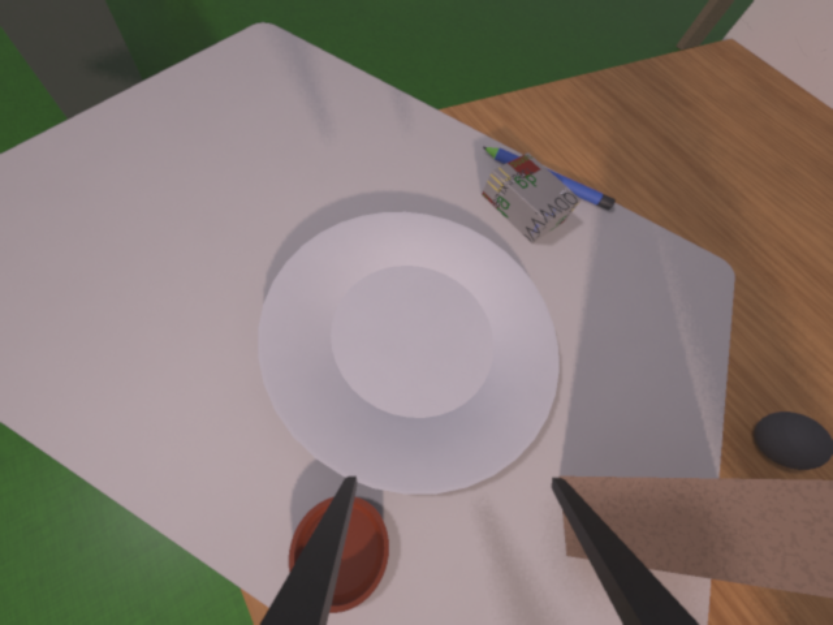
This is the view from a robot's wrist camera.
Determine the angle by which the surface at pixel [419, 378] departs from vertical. 90 deg
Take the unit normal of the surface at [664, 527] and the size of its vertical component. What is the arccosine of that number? 53 deg
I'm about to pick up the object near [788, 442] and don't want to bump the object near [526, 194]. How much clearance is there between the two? 215 millimetres
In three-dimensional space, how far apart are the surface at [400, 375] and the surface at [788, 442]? 271 millimetres
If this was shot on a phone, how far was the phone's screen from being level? 29 deg
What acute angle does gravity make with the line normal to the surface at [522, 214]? 90 deg
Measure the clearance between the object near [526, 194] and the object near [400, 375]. 43 millimetres
